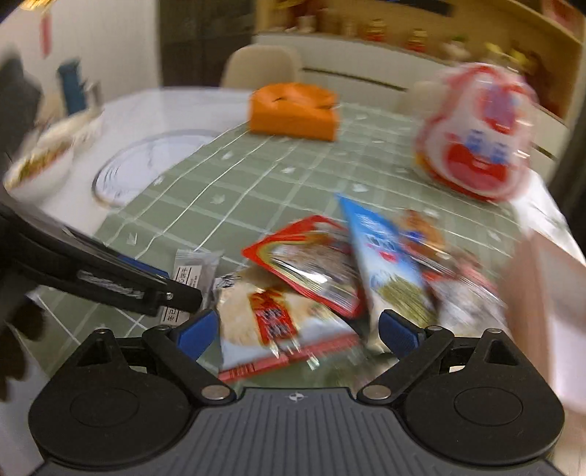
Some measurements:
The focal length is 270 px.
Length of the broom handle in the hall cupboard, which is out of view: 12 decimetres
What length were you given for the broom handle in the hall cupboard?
12 decimetres
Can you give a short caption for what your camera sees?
A black robot gripper hovers near a pile of colourful packets on a table.
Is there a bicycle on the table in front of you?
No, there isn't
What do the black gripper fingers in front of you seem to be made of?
Plastic or rubber
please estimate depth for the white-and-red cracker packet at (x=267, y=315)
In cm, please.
17.4
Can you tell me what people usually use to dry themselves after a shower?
A towel
